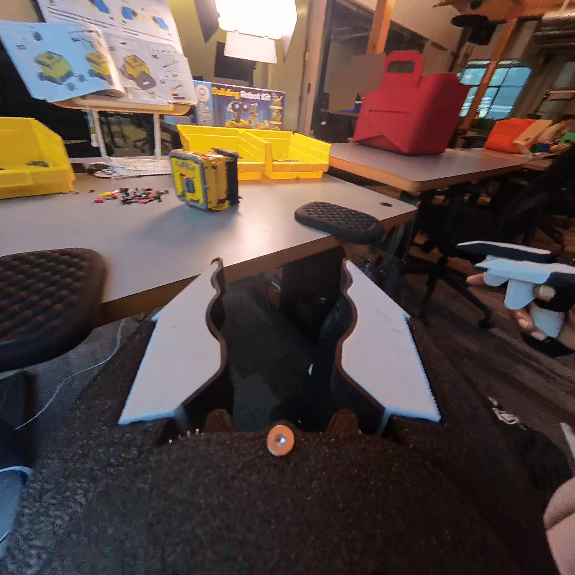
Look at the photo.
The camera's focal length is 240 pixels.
Question: Please tell me the depth of the spot at pixel (452, 147) as seen from the camera. Give it in metres.
Answer: 2.74

Question: What's the distance between the spot at pixel (517, 389) and the spot at pixel (263, 60) in metres?
Answer: 1.66

Question: Estimate depth: the spot at pixel (353, 464). Give it in metres.
Answer: 0.05

Question: What depth does the camera see the spot at pixel (515, 336) at in metres?
Answer: 1.32

Question: Please compute the straight-line distance between the spot at pixel (515, 336) and the spot at pixel (169, 117). Give it in metres.
Answer: 2.70

